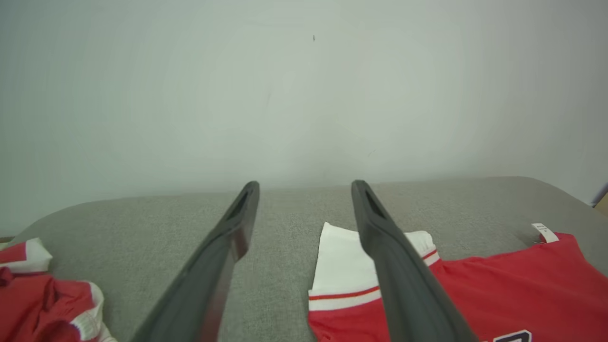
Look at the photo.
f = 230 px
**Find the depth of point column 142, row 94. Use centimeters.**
40

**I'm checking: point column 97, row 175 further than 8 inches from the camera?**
Yes.

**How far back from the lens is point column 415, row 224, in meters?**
0.34

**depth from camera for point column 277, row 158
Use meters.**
0.52

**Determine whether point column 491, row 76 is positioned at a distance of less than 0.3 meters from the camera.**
No.

